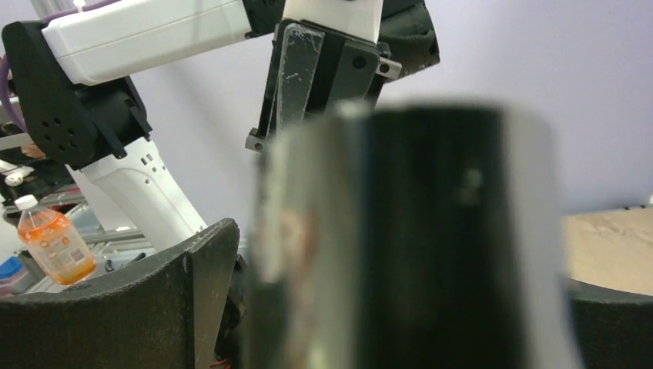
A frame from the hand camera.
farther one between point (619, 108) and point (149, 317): point (619, 108)
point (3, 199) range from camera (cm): 130.1
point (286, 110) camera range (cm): 19.1
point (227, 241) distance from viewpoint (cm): 13.8
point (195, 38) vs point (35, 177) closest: point (195, 38)
